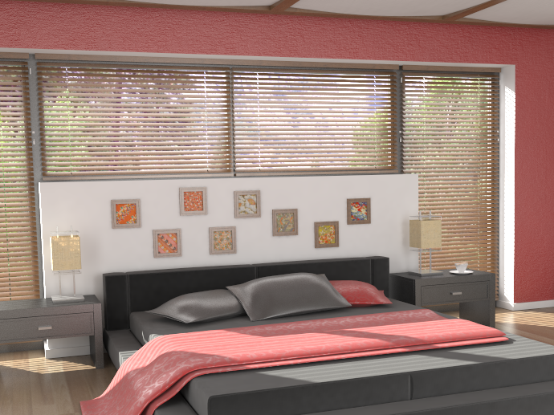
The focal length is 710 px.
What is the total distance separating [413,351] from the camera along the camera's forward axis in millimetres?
3514

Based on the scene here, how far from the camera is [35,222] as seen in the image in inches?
198

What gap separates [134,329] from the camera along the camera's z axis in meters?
4.58

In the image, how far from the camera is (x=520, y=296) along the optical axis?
6.25 meters

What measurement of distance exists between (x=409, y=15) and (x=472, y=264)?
2244 millimetres

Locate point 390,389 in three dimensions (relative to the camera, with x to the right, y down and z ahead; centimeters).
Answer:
(50, 80, 309)

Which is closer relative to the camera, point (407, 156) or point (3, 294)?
point (3, 294)

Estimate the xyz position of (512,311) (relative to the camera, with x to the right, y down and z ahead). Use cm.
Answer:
(204, 90, 619)

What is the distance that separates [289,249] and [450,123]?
194 centimetres

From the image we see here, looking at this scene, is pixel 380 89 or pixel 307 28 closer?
pixel 307 28

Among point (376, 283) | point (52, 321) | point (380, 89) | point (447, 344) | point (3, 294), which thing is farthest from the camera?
point (380, 89)

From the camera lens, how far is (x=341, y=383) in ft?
9.89

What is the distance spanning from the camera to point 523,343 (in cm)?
363

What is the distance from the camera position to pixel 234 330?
3.93m

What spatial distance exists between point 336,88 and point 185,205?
1.64 m

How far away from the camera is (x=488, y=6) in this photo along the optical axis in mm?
5179

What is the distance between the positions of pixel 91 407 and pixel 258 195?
216 centimetres

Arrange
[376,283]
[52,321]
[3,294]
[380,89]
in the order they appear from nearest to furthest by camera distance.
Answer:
1. [52,321]
2. [3,294]
3. [376,283]
4. [380,89]

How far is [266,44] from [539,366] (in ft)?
10.2

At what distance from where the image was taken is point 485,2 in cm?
507

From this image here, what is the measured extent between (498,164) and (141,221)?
3251 mm

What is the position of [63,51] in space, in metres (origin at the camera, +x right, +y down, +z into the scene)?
(-1.48, -1.08, 4.96)

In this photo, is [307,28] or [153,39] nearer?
[153,39]
